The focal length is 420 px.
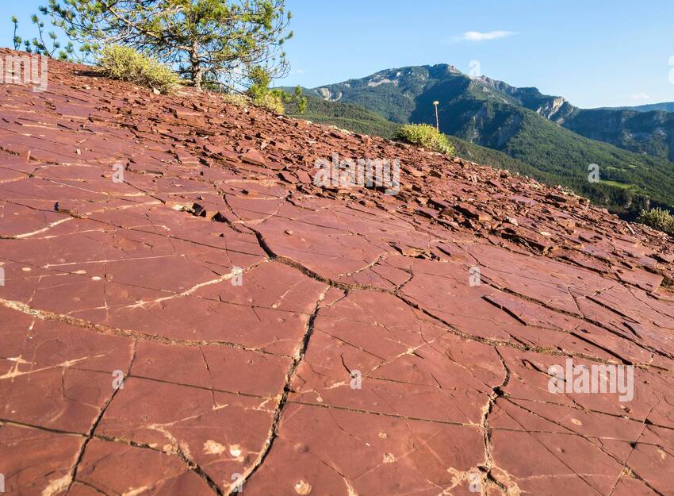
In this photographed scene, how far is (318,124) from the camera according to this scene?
1139 cm

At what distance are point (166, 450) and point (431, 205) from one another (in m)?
5.57

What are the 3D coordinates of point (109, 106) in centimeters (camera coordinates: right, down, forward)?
(-438, -276, 816)

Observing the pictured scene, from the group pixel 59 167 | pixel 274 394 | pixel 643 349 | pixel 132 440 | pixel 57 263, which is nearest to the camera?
pixel 132 440

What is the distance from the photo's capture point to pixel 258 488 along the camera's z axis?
5.79ft

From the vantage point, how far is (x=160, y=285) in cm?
302

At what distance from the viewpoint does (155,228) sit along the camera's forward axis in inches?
152

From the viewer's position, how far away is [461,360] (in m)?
2.91

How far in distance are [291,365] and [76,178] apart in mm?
3582

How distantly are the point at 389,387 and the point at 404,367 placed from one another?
0.24m

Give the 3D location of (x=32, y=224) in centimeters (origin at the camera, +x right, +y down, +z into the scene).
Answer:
(-242, -21, 348)

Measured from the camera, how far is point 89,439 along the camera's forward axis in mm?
1825

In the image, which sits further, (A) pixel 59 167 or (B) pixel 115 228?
(A) pixel 59 167

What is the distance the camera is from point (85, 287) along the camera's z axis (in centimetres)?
281

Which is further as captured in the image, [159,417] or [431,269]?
[431,269]

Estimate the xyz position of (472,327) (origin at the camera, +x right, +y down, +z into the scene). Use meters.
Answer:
(1.09, 0.62, 3.37)

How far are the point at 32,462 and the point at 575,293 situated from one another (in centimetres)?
475

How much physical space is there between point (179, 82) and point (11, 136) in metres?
7.63

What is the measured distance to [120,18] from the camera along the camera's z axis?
13.6 meters

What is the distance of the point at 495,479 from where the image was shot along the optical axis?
80.4 inches

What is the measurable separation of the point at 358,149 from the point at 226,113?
3.36 m

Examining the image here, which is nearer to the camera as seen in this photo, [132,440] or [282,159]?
[132,440]

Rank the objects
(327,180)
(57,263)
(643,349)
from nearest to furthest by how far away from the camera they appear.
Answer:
(57,263)
(643,349)
(327,180)
